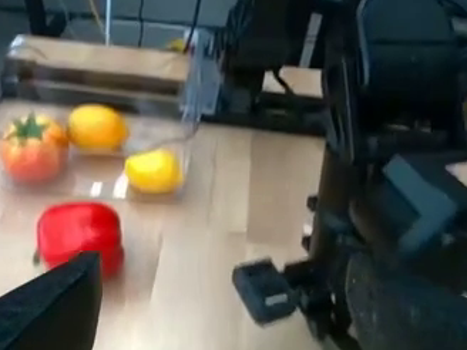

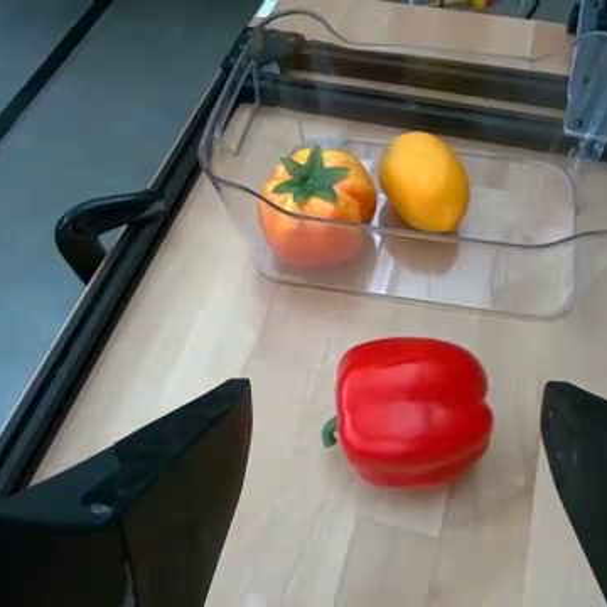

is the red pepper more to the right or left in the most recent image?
Right
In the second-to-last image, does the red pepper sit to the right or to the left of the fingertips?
Left
